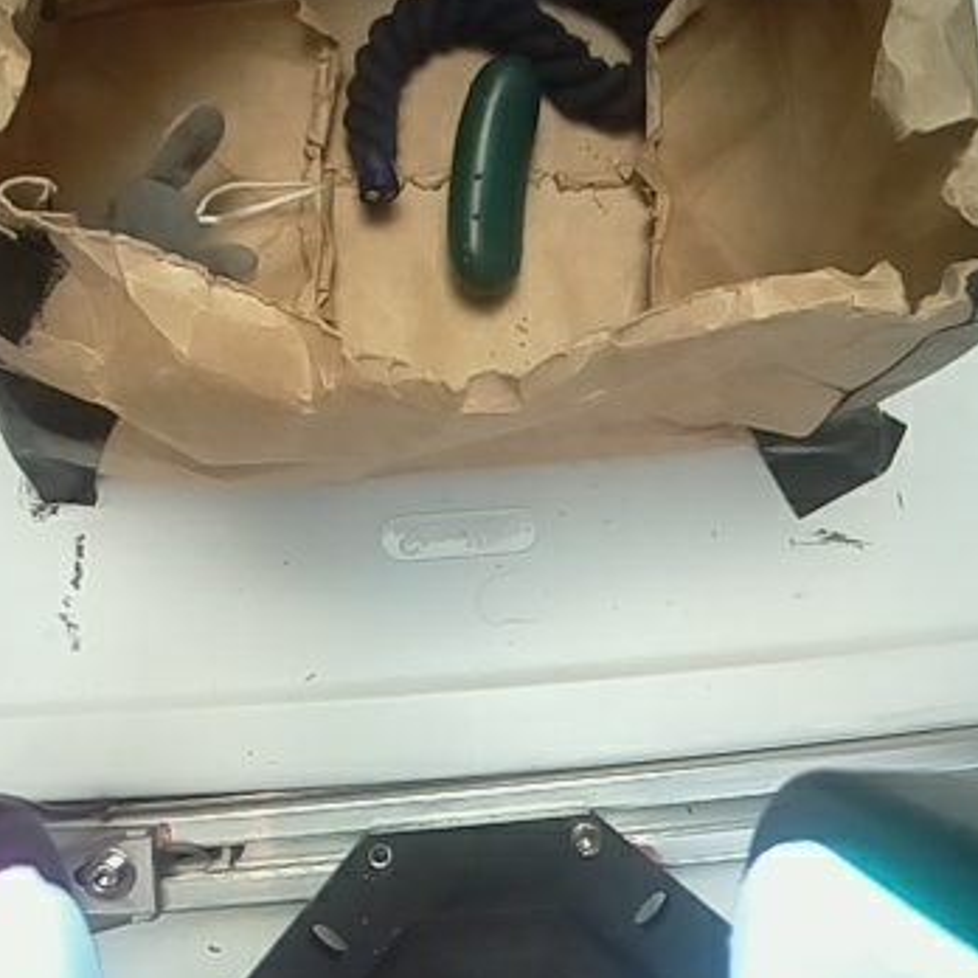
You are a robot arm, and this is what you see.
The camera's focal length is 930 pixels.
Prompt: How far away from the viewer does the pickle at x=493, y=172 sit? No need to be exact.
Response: Approx. 28cm

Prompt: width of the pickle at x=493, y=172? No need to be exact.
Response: Approx. 2cm

